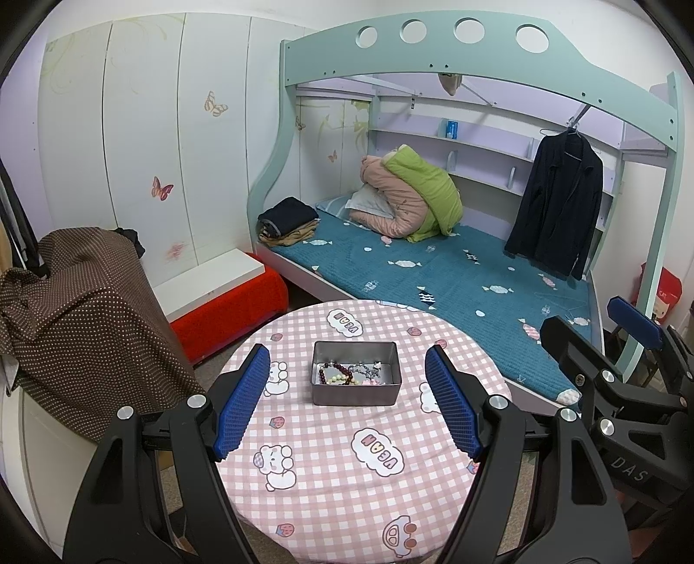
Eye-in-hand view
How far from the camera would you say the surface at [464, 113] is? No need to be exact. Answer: 5 ft
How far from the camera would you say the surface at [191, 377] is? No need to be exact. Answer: 2 ft
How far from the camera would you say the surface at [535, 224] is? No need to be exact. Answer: 4 ft
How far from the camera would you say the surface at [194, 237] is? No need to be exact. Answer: 4 ft
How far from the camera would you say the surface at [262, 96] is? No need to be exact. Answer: 4 ft
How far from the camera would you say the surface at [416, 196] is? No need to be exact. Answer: 5 ft
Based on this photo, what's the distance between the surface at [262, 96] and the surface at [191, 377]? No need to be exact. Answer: 5 ft
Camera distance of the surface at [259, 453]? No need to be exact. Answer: 1 ft
